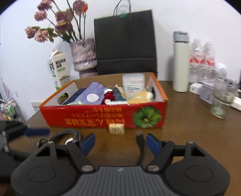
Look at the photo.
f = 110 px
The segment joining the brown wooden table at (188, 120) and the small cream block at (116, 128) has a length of 0.181 metres.
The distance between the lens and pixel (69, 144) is 0.082 metres.
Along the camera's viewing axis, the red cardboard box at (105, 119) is 0.237 metres out.
